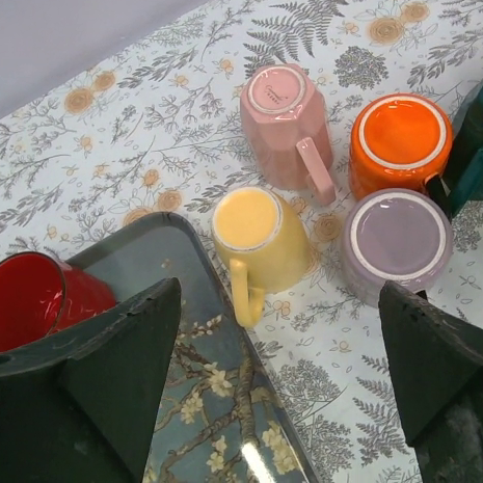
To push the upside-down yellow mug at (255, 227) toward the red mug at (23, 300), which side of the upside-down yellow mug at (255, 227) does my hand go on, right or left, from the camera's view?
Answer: right
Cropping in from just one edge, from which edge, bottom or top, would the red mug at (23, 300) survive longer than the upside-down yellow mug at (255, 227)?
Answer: top
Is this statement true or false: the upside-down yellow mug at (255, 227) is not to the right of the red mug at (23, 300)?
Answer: false
